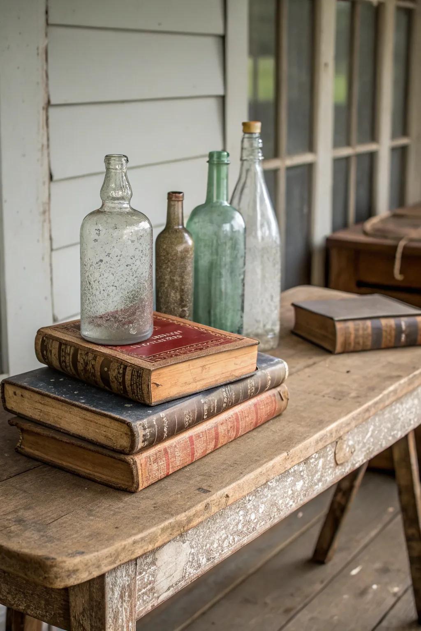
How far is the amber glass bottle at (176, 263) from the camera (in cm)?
197.3
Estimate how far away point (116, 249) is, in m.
1.801
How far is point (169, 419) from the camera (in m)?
1.722
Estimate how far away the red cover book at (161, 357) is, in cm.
177.0
